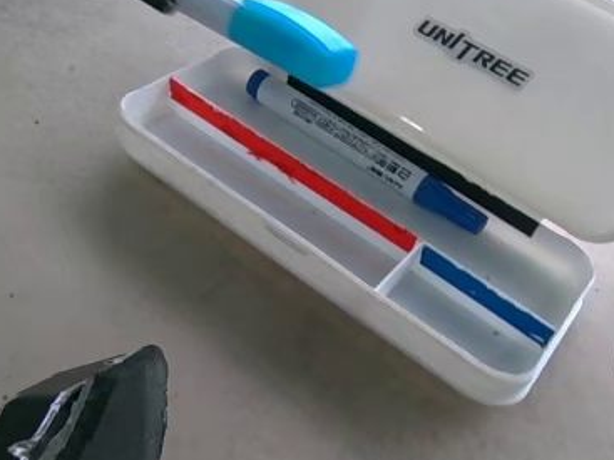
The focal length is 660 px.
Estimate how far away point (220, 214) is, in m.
0.253
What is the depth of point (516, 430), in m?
0.227
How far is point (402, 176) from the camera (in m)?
0.284
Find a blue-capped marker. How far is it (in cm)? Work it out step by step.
Location: (271, 92)
Edges: (250, 80), (482, 226)
Apparent span = sqrt((482 - 250)**2 + (226 - 80)**2) = 274 px
Actual span ~ 12.7 cm
Depth = focal length * actual span / apparent span = 660 * 12.7 / 274 = 30.6 cm
